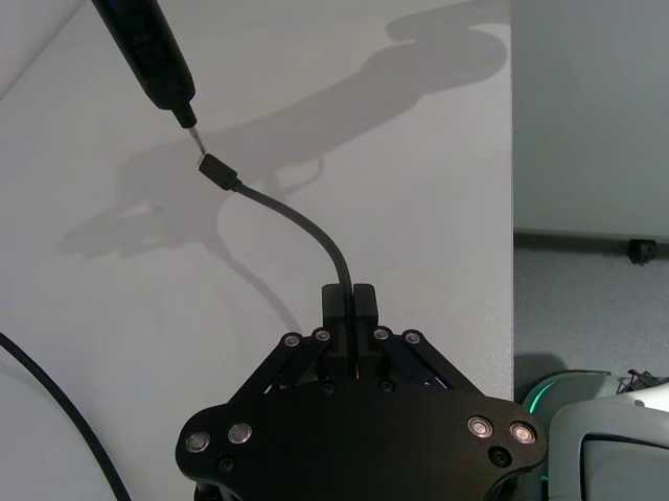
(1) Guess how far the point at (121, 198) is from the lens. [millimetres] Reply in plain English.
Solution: From where the picture was taken, the point at (121, 198) is about 328mm away.
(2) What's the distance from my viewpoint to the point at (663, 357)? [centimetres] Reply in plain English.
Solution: The distance between the lens and the point at (663, 357) is 98.0cm.
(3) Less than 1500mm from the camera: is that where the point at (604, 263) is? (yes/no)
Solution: Yes.
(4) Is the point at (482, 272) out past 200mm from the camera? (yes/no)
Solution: Yes.
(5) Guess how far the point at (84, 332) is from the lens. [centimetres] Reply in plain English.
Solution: Looking through the camera, the point at (84, 332) is about 25.5cm away.
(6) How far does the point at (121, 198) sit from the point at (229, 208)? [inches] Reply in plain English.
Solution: Straight-line distance, the point at (229, 208) to the point at (121, 198): 3.8in.
